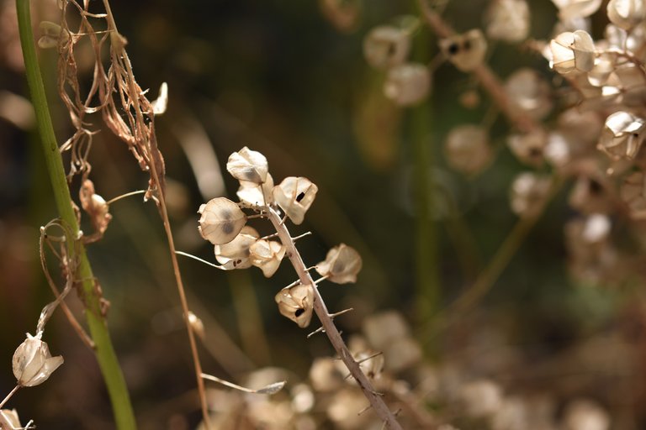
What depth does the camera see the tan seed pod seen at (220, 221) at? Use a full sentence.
Measured from the camera, the tan seed pod seen at (220, 221) is 25.3 centimeters away.
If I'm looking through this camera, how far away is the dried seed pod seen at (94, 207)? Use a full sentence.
The distance from the camera to the dried seed pod seen at (94, 207) is 27.2 centimeters.
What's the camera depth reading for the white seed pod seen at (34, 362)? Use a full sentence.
In this image, the depth of the white seed pod seen at (34, 362) is roughly 25.1 centimeters.
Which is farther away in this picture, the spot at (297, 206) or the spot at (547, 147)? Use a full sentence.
Comparing the spot at (547, 147) and the spot at (297, 206), the more distant object is the spot at (547, 147).
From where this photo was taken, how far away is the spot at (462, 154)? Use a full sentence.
The camera's distance to the spot at (462, 154) comes out to 35.5 centimeters.
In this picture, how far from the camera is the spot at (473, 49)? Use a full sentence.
The camera's distance to the spot at (473, 49) comes out to 31.3 centimeters.
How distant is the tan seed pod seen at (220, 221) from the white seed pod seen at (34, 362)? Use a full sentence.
From the white seed pod seen at (34, 362) to the tan seed pod seen at (220, 221) it is 5.0 centimeters.
